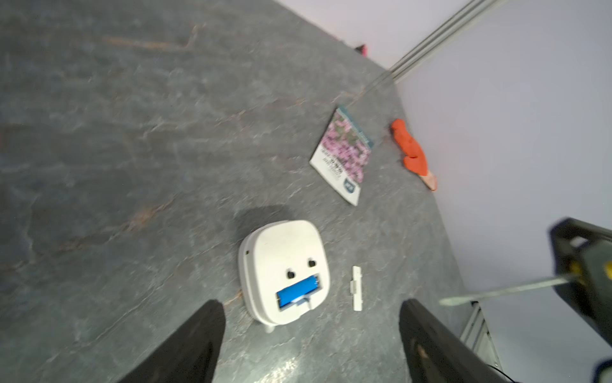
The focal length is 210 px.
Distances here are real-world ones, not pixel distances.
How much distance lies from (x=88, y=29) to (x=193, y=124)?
11.4 cm

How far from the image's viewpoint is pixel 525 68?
527 mm

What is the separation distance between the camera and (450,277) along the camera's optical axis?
0.547 metres

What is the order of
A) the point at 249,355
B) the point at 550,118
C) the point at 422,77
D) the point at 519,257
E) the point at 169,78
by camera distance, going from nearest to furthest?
the point at 249,355 < the point at 169,78 < the point at 550,118 < the point at 519,257 < the point at 422,77

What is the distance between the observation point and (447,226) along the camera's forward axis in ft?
2.092

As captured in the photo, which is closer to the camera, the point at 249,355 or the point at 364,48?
the point at 249,355

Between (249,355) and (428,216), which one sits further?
(428,216)

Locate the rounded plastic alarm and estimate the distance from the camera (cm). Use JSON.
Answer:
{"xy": [284, 244], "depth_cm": 22.0}

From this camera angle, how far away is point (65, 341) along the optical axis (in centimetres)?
14.1

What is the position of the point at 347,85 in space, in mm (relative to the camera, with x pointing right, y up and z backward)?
(90, 221, -493)

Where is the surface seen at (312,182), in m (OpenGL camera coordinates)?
(0.006, 0.009, -0.328)

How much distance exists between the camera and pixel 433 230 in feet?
1.839

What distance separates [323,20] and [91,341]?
2.013ft

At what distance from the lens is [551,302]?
51.2cm

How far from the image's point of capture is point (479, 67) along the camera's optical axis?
1.939 ft

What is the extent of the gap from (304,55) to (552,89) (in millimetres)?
578

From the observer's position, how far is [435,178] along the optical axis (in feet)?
2.118

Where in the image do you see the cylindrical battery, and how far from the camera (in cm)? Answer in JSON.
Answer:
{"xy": [298, 291], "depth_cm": 22.0}

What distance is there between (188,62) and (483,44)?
0.741 meters
